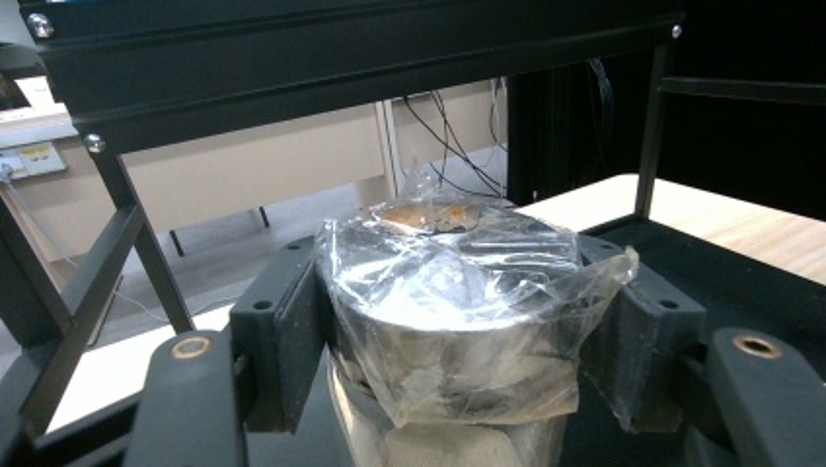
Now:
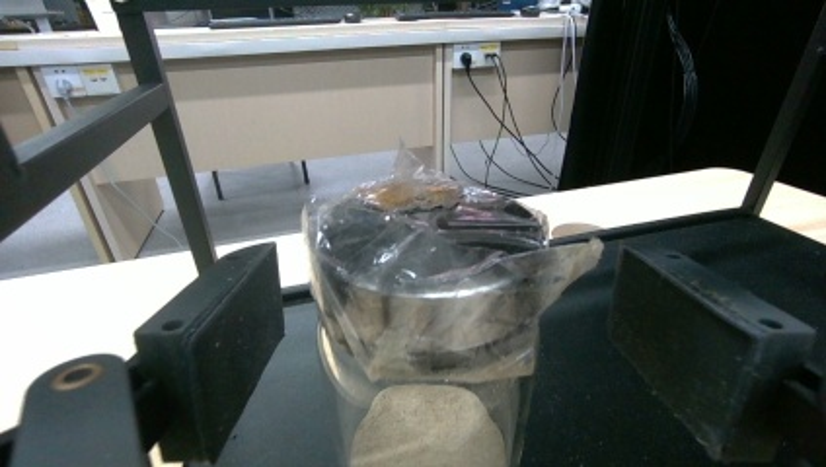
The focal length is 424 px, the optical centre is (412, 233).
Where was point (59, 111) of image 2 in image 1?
[0, 196]
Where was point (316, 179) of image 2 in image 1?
[276, 221]
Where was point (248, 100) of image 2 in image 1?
[197, 157]
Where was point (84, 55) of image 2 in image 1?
[22, 137]
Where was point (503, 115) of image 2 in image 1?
[445, 136]
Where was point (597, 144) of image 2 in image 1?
[535, 153]
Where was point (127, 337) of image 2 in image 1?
hidden
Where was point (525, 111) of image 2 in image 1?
[465, 130]
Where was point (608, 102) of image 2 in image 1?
[538, 113]
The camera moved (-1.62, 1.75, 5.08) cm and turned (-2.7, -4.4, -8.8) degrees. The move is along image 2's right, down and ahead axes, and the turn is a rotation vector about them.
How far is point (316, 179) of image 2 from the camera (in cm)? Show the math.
Same point in image 1: (276, 221)
Lens distortion: small
With the camera's turn undone = (276, 221) rotated by (2.7, 4.4, 8.8) degrees = (315, 184)
Shift in y = 184 − 179 = 5 px, too small to triangulate
Depth ≈ 216.5 cm
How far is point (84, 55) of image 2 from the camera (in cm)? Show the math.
Same point in image 1: (22, 137)
Lens distortion: small
With the camera's turn undone = (22, 137) rotated by (2.7, 4.4, 8.8) degrees = (92, 69)
Shift in y = 69 − 55 = 14 px
Pixels from centre = 69 − 233 = -164 px
Depth = (focal length × move down − pixels from centre × move ahead) / shift = (424 × 1.75 − (-164) × 5.08) / 14 = (742 − (-833.12)) / 14 = 1575.12 / 14 = 112.5 cm
